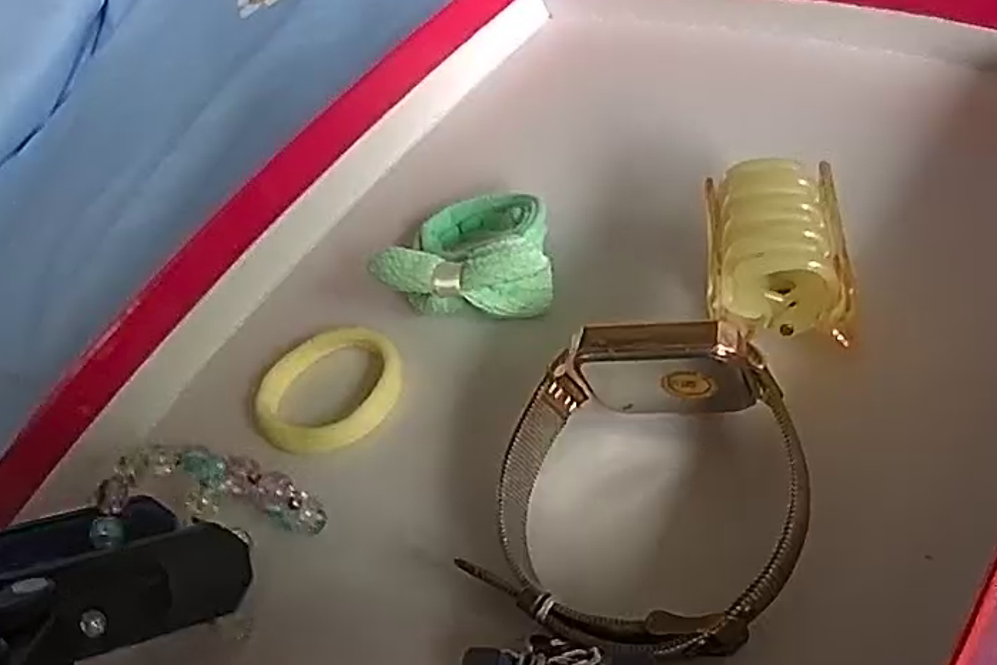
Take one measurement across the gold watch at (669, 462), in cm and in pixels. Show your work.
Actual size ≈ 6.0 cm
Endpoints: (591, 641), (731, 324)
Size in pixels = sqrt((731 - 591)^2 + (641 - 324)^2) = 347 px
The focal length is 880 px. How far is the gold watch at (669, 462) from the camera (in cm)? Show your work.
Distance from the camera = focal length * actual size / size in pixels = 880 * 6.0 / 347 = 15.2 cm
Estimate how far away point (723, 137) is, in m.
0.218
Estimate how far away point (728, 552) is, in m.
0.149
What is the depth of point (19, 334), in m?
0.360
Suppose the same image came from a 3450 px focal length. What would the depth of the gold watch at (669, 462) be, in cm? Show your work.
Distance from the camera = focal length * actual size / size in pixels = 3450 * 6.0 / 347 = 59.7 cm
